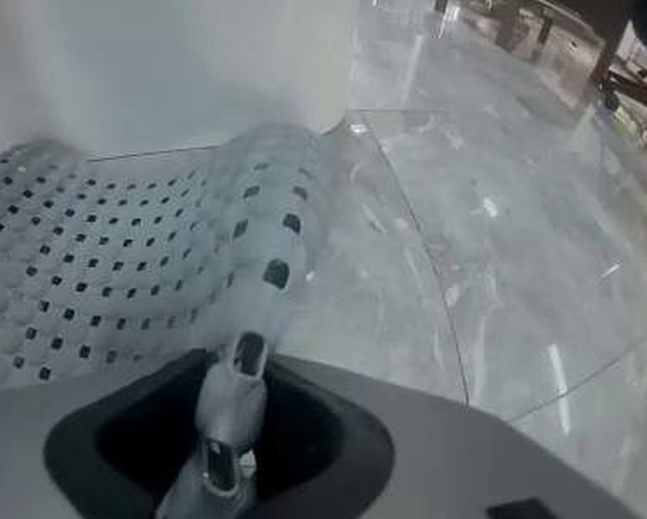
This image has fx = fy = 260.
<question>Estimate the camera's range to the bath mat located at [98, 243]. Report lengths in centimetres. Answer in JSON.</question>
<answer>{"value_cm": 16.5}</answer>
